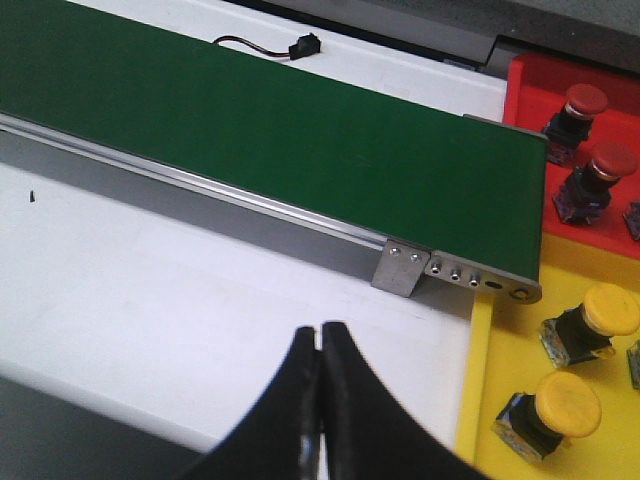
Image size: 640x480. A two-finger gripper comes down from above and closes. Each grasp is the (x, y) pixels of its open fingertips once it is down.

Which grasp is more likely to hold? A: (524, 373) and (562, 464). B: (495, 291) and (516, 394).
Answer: A

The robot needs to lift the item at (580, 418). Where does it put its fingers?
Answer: [[517, 372], [579, 462]]

